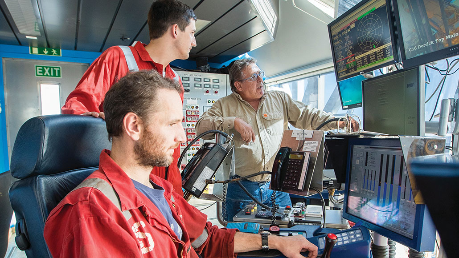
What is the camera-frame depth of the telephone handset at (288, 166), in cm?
119.4
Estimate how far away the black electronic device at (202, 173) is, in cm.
124.4
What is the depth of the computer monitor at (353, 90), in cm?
172.8
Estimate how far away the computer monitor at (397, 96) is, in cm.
118.2
